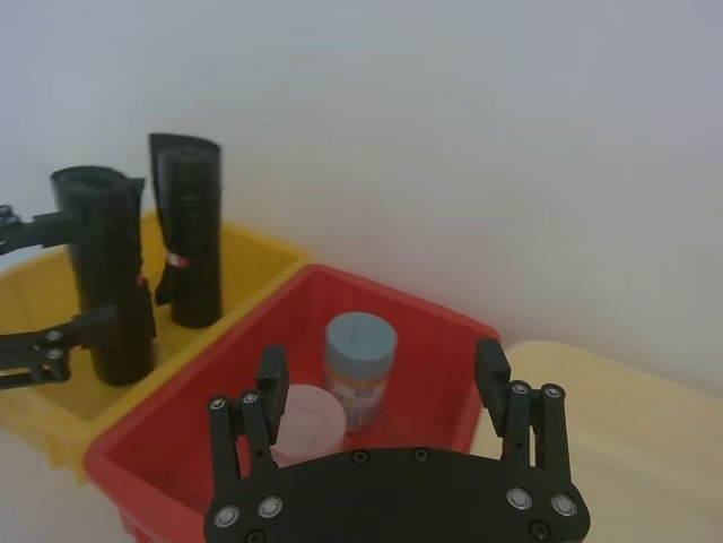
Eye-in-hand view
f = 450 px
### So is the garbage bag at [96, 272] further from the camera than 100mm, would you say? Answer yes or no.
Yes

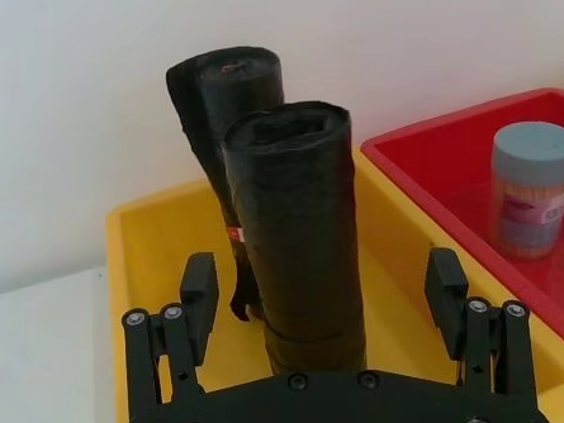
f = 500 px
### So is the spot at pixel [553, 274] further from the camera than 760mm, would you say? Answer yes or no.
No

